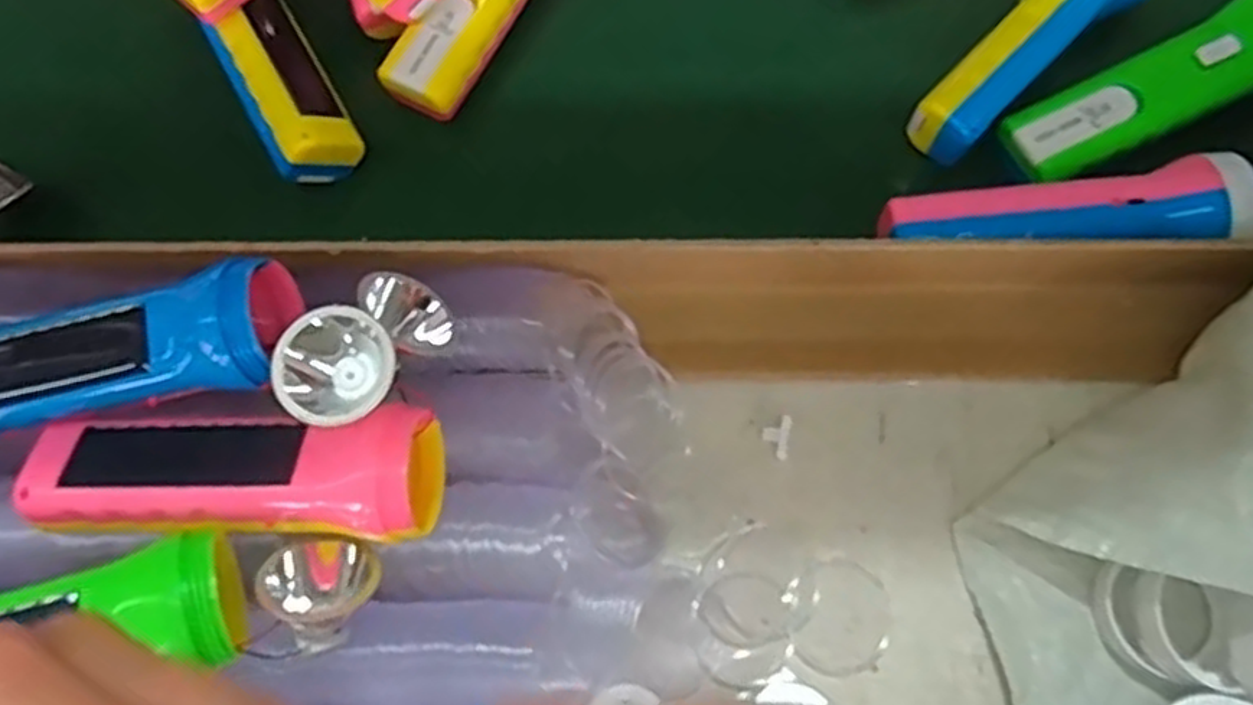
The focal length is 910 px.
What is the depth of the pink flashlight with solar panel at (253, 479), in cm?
35.5
